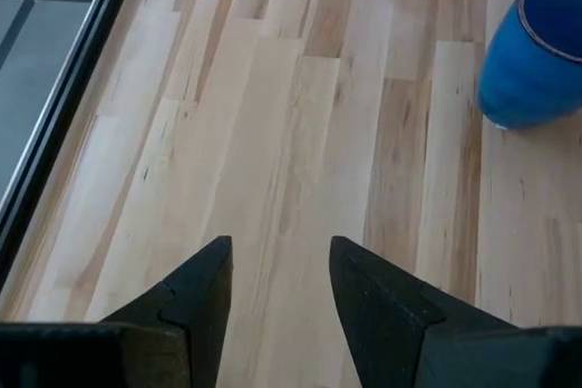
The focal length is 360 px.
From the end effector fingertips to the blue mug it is 9.4 in.
